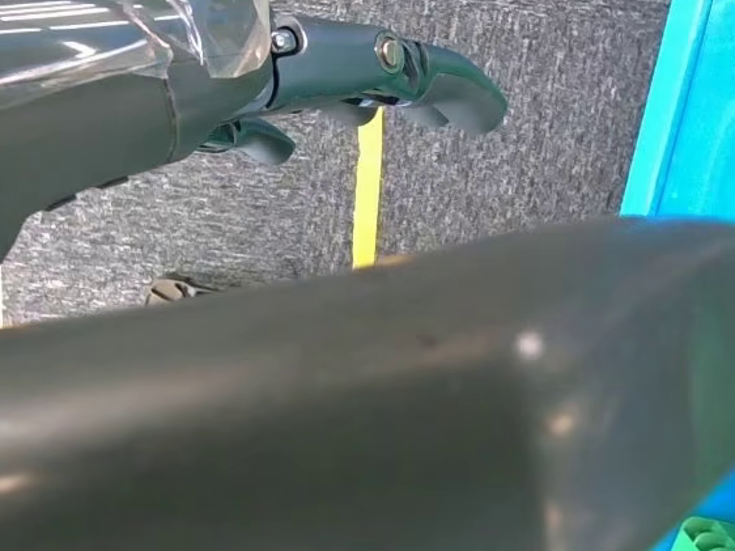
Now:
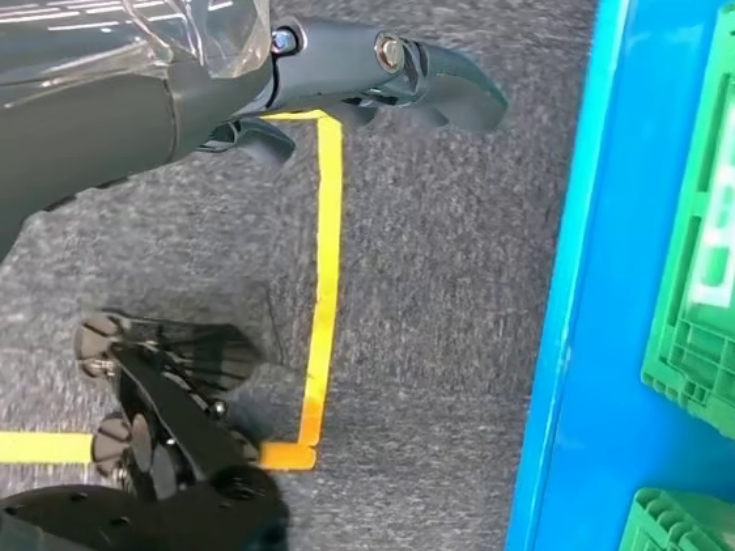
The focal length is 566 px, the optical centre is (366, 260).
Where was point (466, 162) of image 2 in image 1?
[519, 140]
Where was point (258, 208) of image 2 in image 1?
[292, 183]
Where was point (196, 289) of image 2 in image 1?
[229, 265]
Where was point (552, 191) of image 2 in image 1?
[616, 174]
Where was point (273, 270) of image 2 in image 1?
[307, 248]
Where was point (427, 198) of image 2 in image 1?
[474, 177]
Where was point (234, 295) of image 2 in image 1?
[267, 272]
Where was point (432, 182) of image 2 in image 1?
[480, 160]
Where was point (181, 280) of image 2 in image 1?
[213, 254]
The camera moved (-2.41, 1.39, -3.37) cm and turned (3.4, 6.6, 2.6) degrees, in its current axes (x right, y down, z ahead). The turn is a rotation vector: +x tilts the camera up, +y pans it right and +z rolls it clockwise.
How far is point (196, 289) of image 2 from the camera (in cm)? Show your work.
In image 1: (229, 265)
Lens distortion: small
With the camera's turn undone = (229, 265) rotated by (-3.4, -6.6, -2.6) degrees = (158, 307)
Shift in x = 158 - 196 = -38 px
Pixels from centre = 158 - 366 = -208 px
Depth = (focal length * move right - pixels from centre * move ahead) / shift = (566 * (-2.41) - (-208) * (-3.37)) / (-38) = (-1364.06 - 700.96) / (-38) = -2065.02 / (-38) = 54.3 cm
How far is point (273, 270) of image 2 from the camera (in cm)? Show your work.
In image 1: (307, 248)
Lens distortion: small
With the camera's turn undone = (307, 248) rotated by (-3.4, -6.6, -2.6) degrees = (240, 286)
Shift in x = 240 - 273 = -33 px
Pixels from centre = 240 - 366 = -126 px
Depth = (focal length * move right - pixels from centre * move ahead) / shift = (566 * (-2.41) - (-126) * (-3.37)) / (-33) = (-1364.06 - 424.62) / (-33) = -1788.68 / (-33) = 54.2 cm
